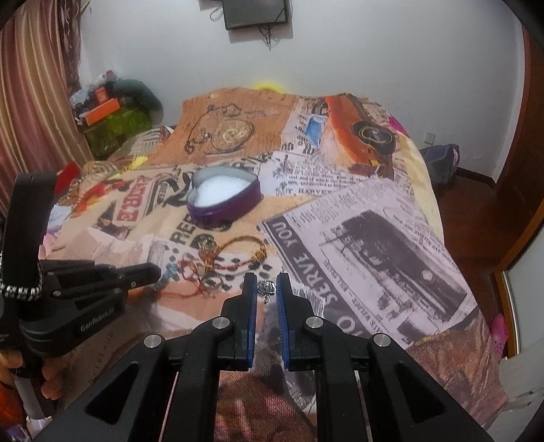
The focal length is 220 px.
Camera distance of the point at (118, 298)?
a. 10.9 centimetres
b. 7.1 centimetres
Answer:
a
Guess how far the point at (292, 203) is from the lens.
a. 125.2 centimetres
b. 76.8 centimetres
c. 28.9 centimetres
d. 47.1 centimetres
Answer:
c
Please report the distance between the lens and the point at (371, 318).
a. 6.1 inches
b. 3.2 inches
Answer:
a
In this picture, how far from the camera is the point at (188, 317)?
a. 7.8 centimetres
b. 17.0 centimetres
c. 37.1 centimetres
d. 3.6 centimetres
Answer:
b
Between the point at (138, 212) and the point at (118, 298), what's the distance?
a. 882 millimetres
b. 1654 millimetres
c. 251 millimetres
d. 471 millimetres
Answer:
c
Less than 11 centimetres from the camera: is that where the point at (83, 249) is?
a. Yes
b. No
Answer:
b
